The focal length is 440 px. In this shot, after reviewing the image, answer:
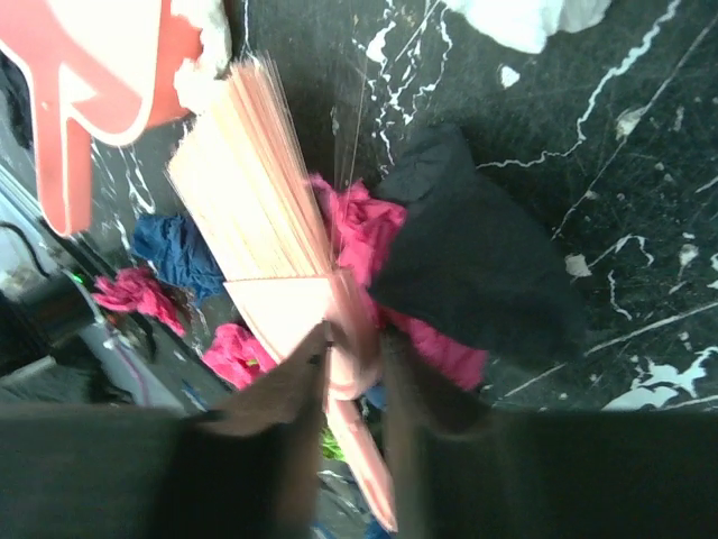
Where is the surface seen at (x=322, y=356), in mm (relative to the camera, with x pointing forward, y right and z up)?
(122, -10, -23)

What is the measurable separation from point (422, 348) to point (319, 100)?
82 millimetres

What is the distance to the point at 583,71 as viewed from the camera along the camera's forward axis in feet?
0.29

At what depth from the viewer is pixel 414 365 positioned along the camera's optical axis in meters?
0.10

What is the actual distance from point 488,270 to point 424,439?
0.05m

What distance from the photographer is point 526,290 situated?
106mm

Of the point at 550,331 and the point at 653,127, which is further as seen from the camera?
the point at 550,331

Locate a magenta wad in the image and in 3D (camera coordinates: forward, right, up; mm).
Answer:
[365, 230], at (126, 2, 12)

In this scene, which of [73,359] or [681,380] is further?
[73,359]

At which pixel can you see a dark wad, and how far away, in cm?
[471, 270], 11.1 cm

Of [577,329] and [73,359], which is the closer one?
[577,329]

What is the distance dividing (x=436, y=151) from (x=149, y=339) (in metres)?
0.39

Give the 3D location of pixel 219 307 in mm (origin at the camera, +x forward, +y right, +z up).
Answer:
(272, -87, -20)

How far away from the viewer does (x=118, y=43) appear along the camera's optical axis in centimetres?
19.2

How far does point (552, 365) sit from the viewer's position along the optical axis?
0.13 metres

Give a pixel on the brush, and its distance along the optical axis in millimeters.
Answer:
[252, 168], 142 millimeters

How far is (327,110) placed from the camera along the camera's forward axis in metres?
0.14

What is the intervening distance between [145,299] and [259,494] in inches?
11.45

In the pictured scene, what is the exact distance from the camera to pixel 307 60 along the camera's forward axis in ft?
0.43

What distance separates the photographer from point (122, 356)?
0.55m
